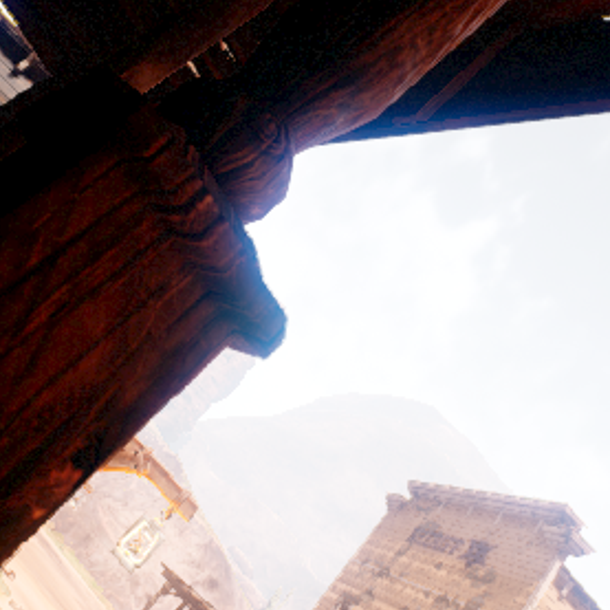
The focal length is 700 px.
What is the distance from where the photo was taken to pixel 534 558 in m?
23.7

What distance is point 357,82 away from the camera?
3.12 ft

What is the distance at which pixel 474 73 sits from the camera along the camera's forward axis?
251 cm

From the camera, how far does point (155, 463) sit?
618 cm

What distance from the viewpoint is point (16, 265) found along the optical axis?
0.66m

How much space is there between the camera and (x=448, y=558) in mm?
26640

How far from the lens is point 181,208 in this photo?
713mm

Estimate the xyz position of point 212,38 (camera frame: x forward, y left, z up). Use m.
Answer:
(2.99, 0.42, 1.20)

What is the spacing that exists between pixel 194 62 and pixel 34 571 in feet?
90.5

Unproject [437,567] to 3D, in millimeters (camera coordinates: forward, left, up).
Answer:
(26693, -4262, -8521)

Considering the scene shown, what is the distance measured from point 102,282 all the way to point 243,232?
0.20m

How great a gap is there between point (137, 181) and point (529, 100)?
1704mm

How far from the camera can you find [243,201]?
35.2 inches

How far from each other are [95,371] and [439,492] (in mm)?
30449

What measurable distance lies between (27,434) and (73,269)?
162 mm

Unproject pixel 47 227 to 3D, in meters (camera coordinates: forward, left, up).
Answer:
(0.67, 0.26, 0.08)

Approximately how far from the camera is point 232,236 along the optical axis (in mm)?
752

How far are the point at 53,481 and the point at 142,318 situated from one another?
18cm
